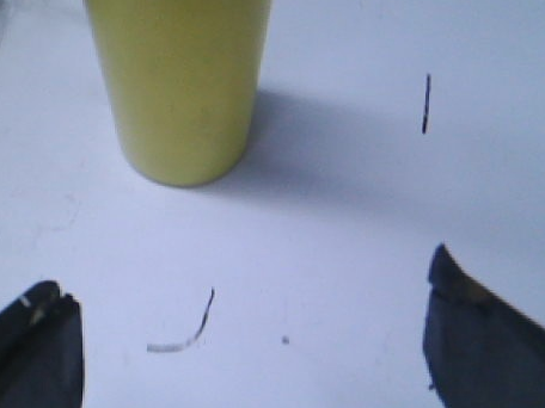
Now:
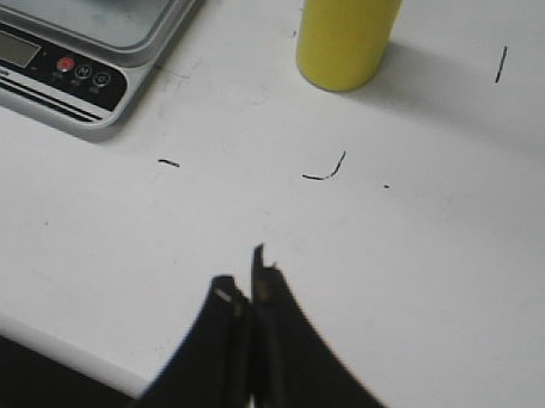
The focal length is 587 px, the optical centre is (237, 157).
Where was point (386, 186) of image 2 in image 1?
[285, 340]
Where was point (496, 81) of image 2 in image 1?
[423, 131]
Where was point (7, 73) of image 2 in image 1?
out of view
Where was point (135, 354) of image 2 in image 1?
out of view
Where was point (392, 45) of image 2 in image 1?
[267, 97]
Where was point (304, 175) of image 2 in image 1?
[150, 348]
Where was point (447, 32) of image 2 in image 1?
[343, 63]
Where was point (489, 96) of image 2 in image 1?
[416, 155]
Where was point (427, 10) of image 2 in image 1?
[310, 32]
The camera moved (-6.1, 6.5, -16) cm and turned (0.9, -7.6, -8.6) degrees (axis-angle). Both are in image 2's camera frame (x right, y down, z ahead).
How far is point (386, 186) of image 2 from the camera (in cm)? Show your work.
Match in image 1: (285, 340)
Lens distortion: small
Without the rotation = (285, 340) rotated by (-0.9, 7.6, 8.6) degrees = (335, 364)
Parallax in y = 364 − 186 = 178 px
Pixels from centre = 364 − 157 = 207 px
Depth = (focal length × move down − pixels from centre × move ahead) / parallax = (587 × 6.5 − 207 × (-16)) / 178 = (3815.5 − (-3312)) / 178 = 7127.5 / 178 = 40.0 cm
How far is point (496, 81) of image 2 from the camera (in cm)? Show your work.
Match in image 1: (423, 131)
Lens distortion: small
Without the rotation = (423, 131) rotated by (-0.9, 7.6, 8.6) degrees = (514, 175)
Parallax in y = 175 − 81 = 94 px
Pixels from centre = 175 − 157 = 18 px
Depth = (focal length × move down − pixels from centre × move ahead) / parallax = (587 × 6.5 − 18 × (-16)) / 94 = (3815.5 − (-288)) / 94 = 4103.5 / 94 = 43.7 cm
